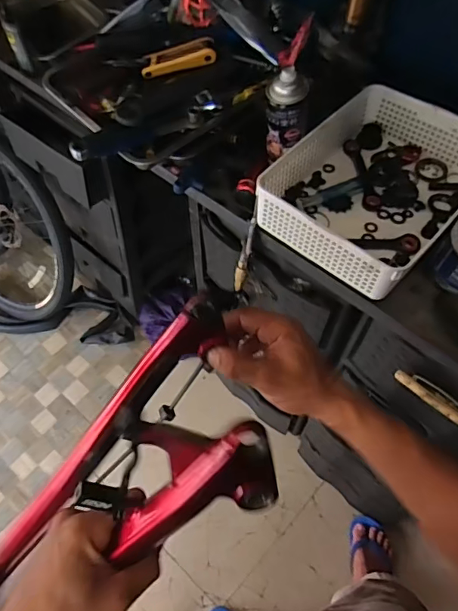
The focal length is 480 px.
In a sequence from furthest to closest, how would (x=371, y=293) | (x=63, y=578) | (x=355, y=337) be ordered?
(x=355, y=337) > (x=371, y=293) > (x=63, y=578)

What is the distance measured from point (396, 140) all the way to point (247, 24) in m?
0.337

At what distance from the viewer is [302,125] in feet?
2.561

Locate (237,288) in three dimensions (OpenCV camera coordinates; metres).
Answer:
(0.014, -0.031, 0.881)

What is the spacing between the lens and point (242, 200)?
0.803 meters

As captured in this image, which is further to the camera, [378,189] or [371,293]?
[378,189]

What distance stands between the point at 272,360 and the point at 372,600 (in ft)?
1.535

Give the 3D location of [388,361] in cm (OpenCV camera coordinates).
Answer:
(26.5, 9.5, 82.4)

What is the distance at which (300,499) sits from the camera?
1388 mm

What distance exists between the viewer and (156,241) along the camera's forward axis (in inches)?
60.88

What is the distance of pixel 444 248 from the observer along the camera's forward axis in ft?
2.369

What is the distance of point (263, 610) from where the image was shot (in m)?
1.245

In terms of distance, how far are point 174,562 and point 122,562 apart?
107.5 cm

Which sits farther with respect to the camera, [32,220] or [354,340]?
[32,220]

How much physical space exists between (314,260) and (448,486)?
387 millimetres

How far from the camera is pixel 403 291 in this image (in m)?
0.731

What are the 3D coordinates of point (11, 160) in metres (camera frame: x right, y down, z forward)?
(-0.605, -0.403, 1.303)

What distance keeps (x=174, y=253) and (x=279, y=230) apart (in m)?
0.900

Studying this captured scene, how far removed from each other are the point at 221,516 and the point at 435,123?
1.080 meters

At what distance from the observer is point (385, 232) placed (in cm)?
75.5

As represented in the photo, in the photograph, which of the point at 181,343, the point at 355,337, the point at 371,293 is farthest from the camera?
the point at 355,337

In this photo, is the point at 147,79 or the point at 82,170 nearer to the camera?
the point at 147,79

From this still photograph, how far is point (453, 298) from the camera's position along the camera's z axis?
0.712 metres
